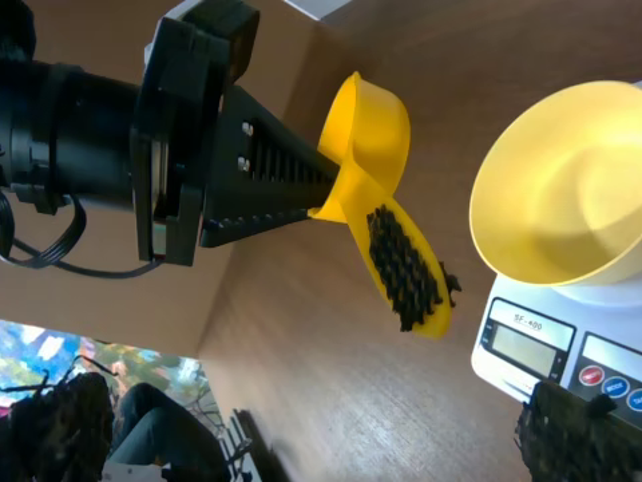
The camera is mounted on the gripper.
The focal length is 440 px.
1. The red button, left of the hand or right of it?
right
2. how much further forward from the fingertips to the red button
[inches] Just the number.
5.1
